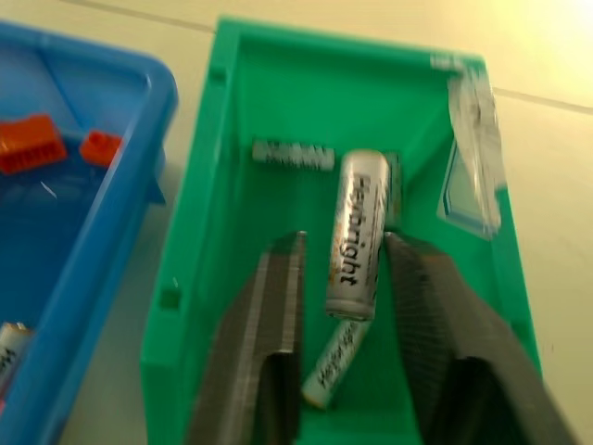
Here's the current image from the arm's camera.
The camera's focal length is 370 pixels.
Operator: From this vantage point, how far off is the point at (117,214), in m? Digits only.
Robot: 0.124
Operator: Judging from the image, how far is the point at (520,261) from the point at (117,214), in m? Digits only.
Robot: 0.140
Operator: Compare the depth of the point at (248,158) and the point at (44,91); which is closer to the camera?
Robot: point at (44,91)
Operator: Estimate how far from the lens the point at (435,148) is. I need it in m. Digits only.
Robot: 0.175
Operator: Would the point at (50,104) be more than 0.29 m from the camera in this shot? Return a boolean.
Robot: False
Operator: Now find how far the point at (44,91) is from the point at (248,158). I need it in m. Digits only.
Robot: 0.104
Operator: Depth estimate for the point at (520,261), please. I need it in m. Digits only.
Robot: 0.127
Operator: depth from camera for the point at (40,182)
I need it in m. Digits only.
Robot: 0.195
